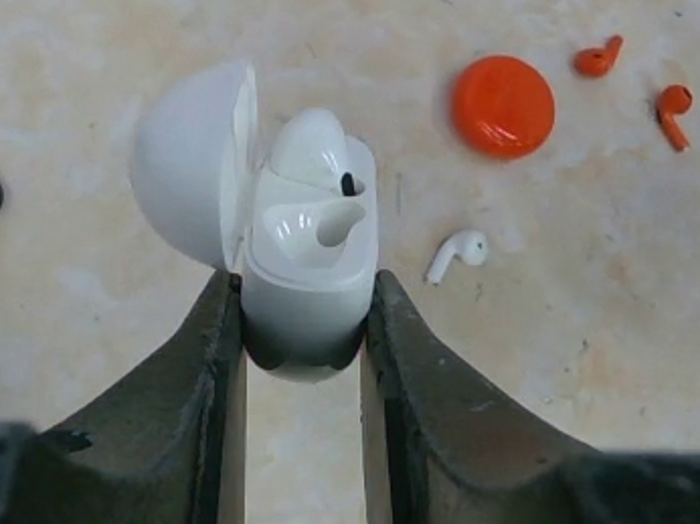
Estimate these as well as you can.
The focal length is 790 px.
depth check: the white earbud seen at (468, 243) vs the lid seen at (195, 146), which is farther
Tell me briefly.
The white earbud sits farther back.
How much distance separates the camera from the charging case seen at (276, 219)? Tell me briefly.
Roughly 4.6 inches from the viewpoint.
Distance of the lid seen at (195, 146) relative to the white earbud seen at (468, 243)? Tell me briefly.
That's roughly 9.8 inches.
What's the actual width across the lid seen at (195, 146)? Tell me briefly.
Probably around 0.7 inches.
